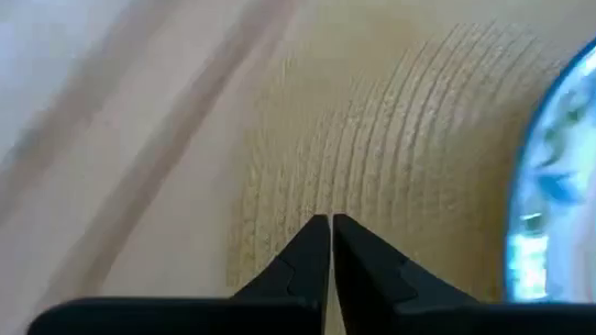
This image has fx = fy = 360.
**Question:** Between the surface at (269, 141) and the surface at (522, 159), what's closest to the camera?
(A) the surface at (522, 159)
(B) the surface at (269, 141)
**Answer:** A

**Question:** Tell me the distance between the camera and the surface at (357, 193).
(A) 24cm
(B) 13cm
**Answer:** B

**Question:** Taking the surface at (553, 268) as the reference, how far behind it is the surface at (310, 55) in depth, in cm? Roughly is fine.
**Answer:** 4cm.

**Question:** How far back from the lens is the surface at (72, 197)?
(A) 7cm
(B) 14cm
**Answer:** B

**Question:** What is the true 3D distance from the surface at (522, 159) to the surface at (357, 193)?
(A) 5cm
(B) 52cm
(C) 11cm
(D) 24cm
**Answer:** A

